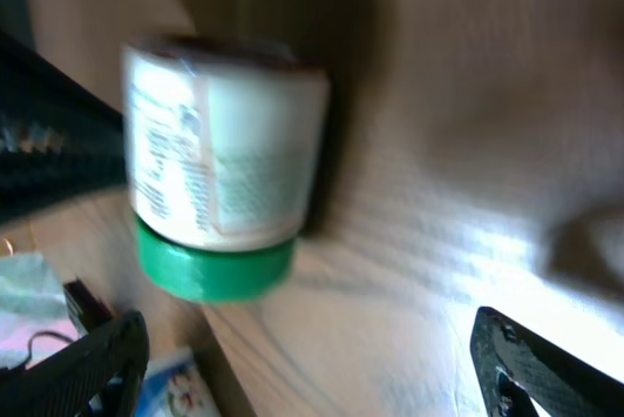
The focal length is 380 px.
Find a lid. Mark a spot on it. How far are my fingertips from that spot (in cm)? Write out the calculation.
Where the fingertips would meet: at (301, 343), depth ≈ 9.5 cm
Lid: at (205, 276), depth ≈ 12.8 cm
Ahead = object depth - fingertip depth = 12.8 - 9.5 = 3.3 cm
Right of the fingertips ≈ -3.2 cm
Down from the fingertips ≈ -1.0 cm
Straight-line distance = sqrt(ahead^2 + right^2 + down^2) = sqrt(3.3^2 + (-3.2)^2 + (-1.0)^2) = 4.7 cm
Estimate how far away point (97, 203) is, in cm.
41.0
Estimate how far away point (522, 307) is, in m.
0.111
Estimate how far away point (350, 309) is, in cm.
16.3
